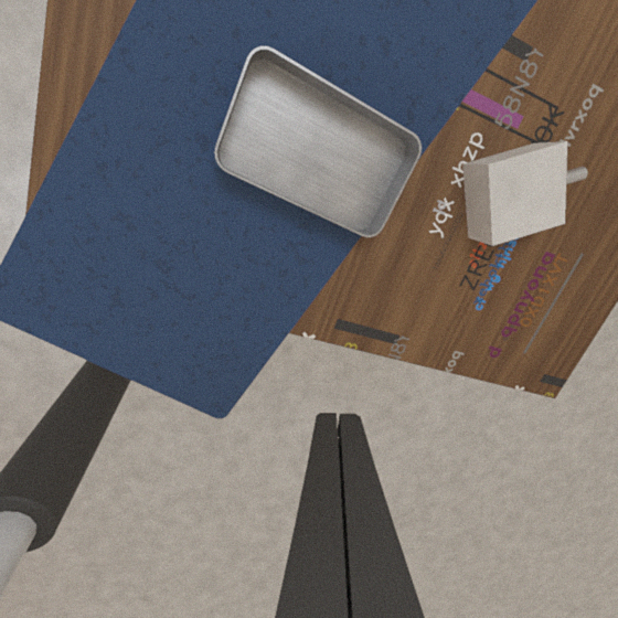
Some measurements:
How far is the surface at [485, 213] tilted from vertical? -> ~1 degree
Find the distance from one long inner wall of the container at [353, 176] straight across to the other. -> ~4 in
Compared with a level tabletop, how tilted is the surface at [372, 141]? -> ~0 degrees
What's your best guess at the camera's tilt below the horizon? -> ~66 degrees
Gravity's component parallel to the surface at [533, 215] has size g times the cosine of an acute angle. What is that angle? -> ~90 degrees
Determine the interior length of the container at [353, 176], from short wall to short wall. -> ~6 in
